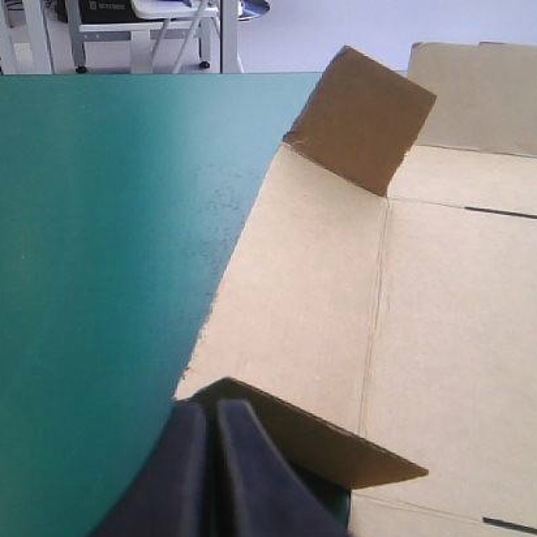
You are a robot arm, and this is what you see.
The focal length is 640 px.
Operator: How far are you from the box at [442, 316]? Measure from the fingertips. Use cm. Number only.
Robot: 33.6
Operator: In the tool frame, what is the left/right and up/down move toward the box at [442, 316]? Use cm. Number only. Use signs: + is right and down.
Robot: 15.5, 9.8
